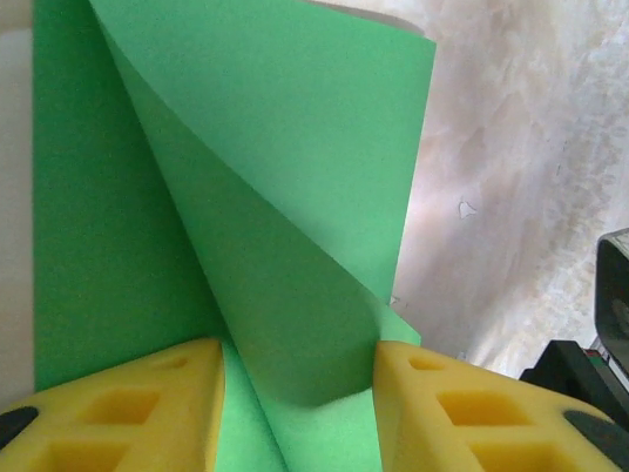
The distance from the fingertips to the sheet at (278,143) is 4.5 cm.
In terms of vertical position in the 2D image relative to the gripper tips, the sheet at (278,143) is further up.
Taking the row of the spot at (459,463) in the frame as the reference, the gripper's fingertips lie above it.
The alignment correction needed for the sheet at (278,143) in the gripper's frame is 0.4 cm left and 4.0 cm up.
